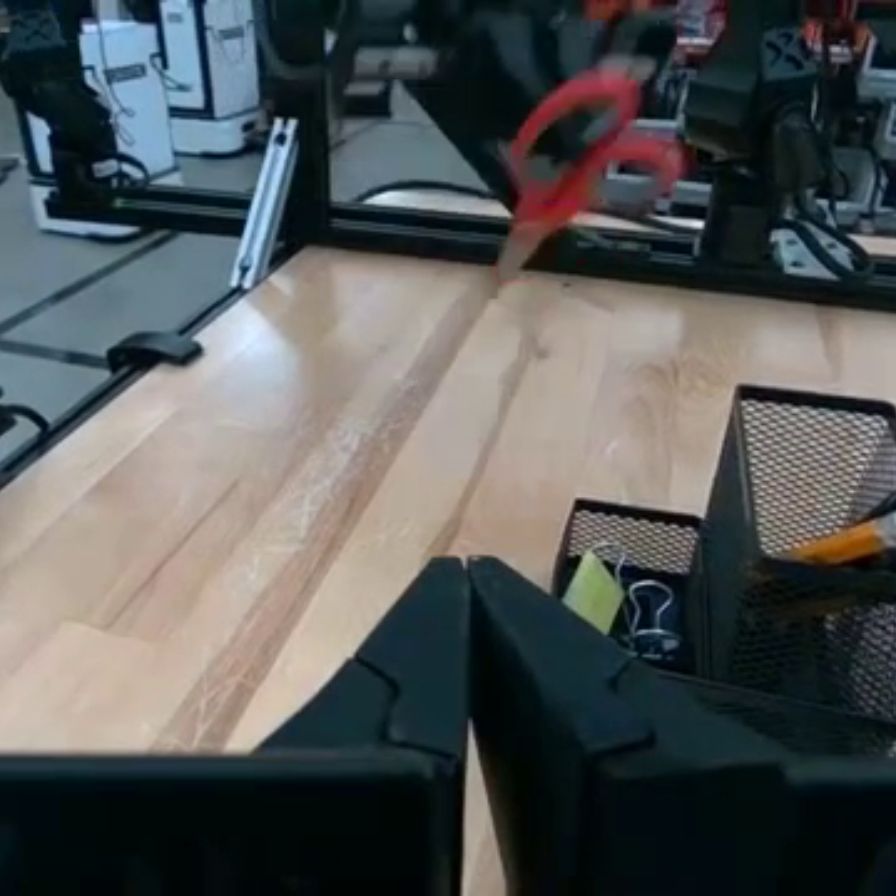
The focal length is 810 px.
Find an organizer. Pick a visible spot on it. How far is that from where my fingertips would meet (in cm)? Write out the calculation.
Where the fingertips would meet: at (459, 587), depth ≈ 10.9 cm
Organizer: at (822, 635), depth ≈ 23.1 cm
Ahead = object depth - fingertip depth = 23.1 - 10.9 = 12.2 cm
Right of the fingertips ≈ 11.8 cm
Down from the fingertips ≈ 3.5 cm
Total distance = sqrt(ahead^2 + right^2 + down^2) = sqrt(12.2^2 + 11.8^2 + 3.5^2) = 17.3 cm
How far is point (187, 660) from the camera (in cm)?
31.1
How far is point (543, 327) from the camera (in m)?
0.56
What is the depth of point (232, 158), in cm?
354.3
